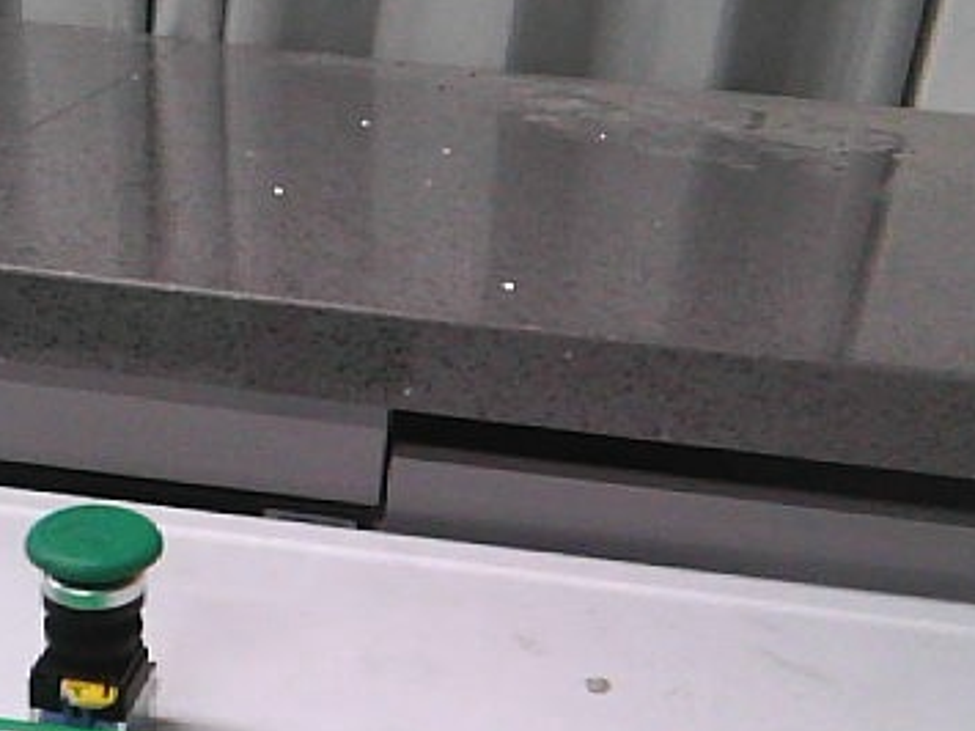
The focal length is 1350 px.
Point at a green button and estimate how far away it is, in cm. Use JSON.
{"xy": [83, 545], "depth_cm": 37.8}
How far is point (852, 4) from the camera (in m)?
0.98
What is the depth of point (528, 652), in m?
0.48
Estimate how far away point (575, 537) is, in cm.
55.5
